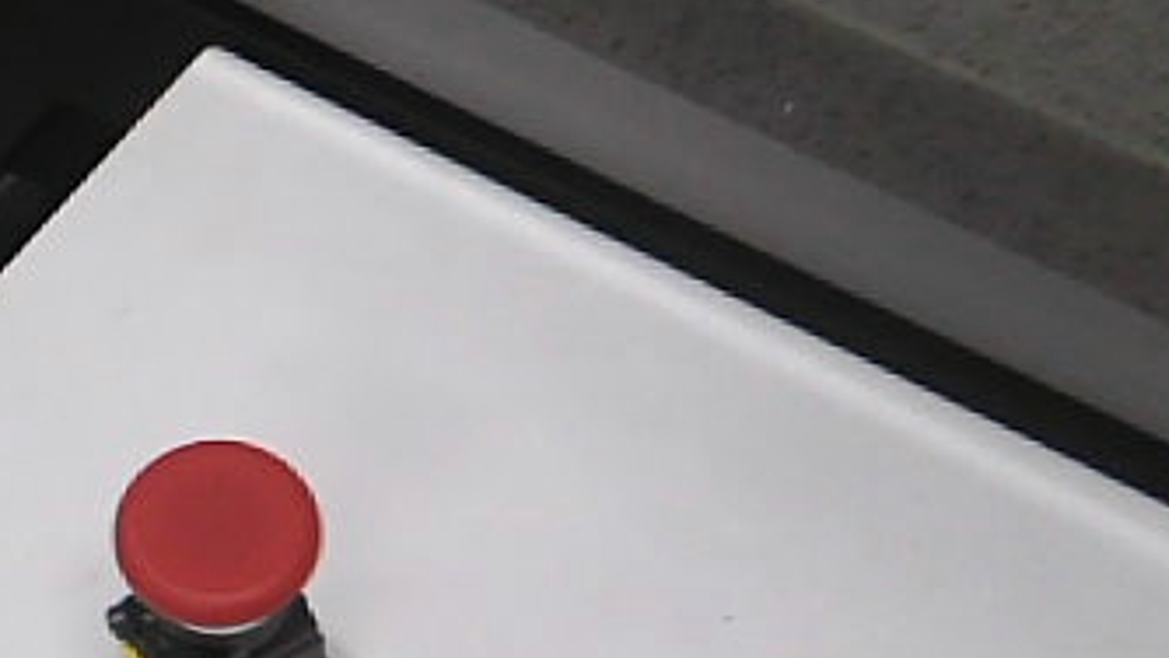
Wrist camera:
What's the camera's distance to the red button at (215,523)?
about 12 inches
Could you tell me whether the red button at (215,523) would fit into a gap 2.4 inches wide? (Y/N)
Y
